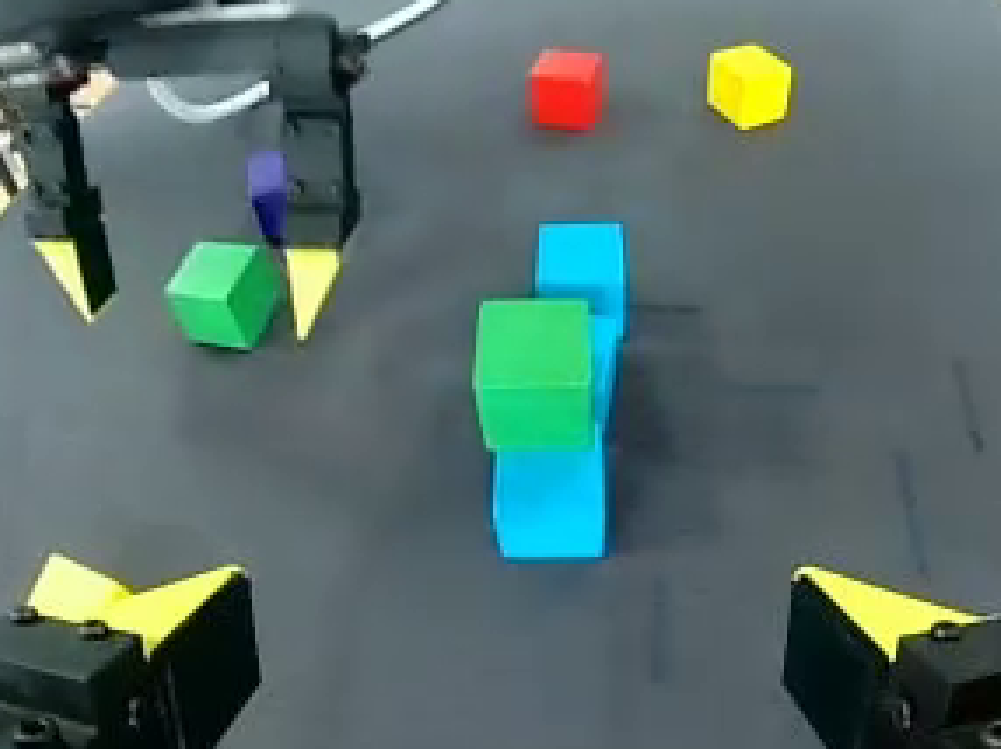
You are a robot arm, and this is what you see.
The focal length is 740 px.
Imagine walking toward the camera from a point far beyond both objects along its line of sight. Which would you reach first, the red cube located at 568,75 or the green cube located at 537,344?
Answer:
The red cube.
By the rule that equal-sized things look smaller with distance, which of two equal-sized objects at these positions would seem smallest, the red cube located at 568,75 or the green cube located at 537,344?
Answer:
The red cube.
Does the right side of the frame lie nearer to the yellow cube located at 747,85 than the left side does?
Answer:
Yes.
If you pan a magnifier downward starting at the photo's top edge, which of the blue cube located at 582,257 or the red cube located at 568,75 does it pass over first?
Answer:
The red cube.
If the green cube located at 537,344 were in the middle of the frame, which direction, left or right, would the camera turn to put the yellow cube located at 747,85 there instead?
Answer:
Right.
